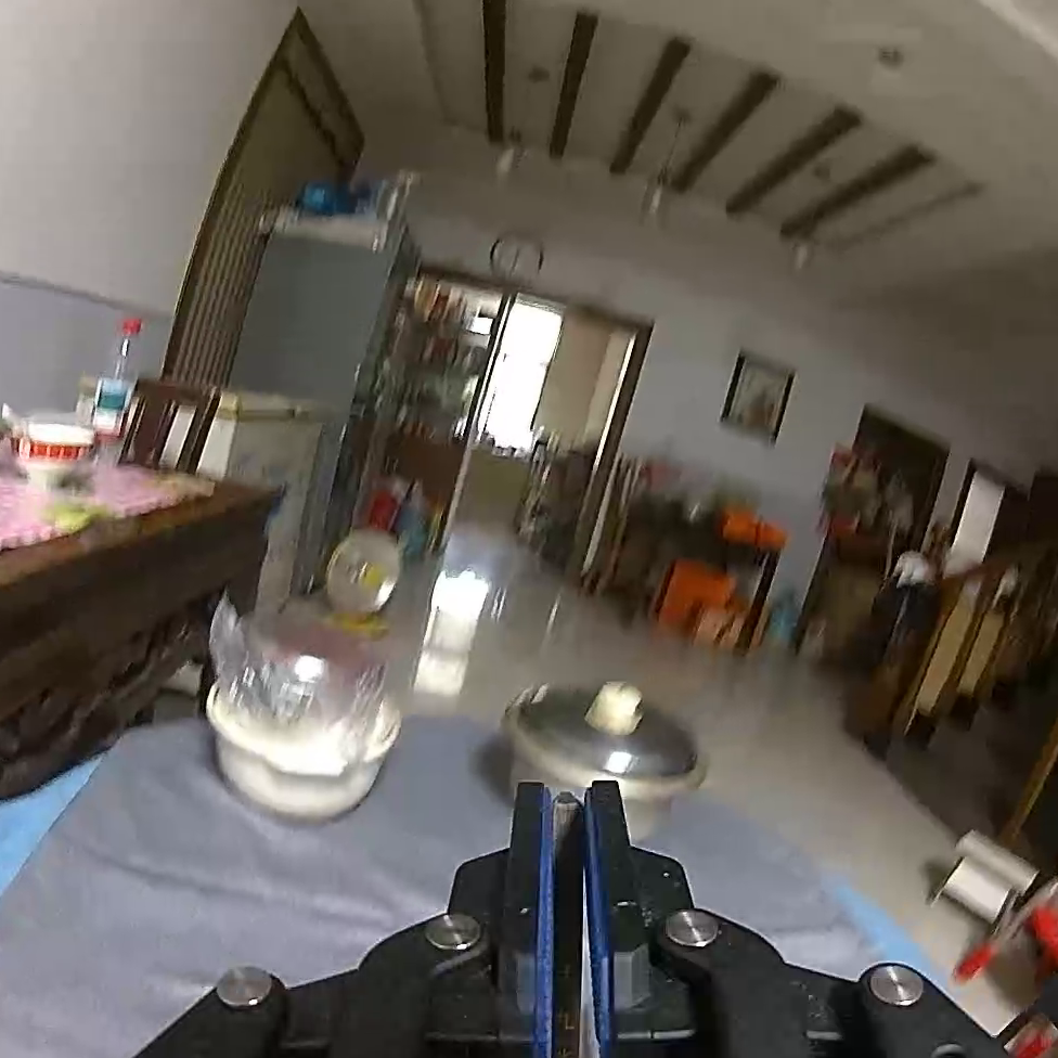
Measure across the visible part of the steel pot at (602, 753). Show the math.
Real size ≈ 20.9 cm
Edges: (505, 711), (695, 788)
Apparent size = √((695 - 505)² + (788 - 711)²) = 205 px
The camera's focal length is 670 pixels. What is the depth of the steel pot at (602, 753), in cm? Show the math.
Depth = focal length · real size / apparent size = 670 · 20.9 / 205 = 68.3 cm
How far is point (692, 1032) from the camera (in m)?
0.065
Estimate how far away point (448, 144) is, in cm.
339.6
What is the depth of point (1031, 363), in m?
4.190
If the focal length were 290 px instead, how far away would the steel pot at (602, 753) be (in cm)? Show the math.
Depth = focal length · real size / apparent size = 290 · 20.9 / 205 = 29.6 cm
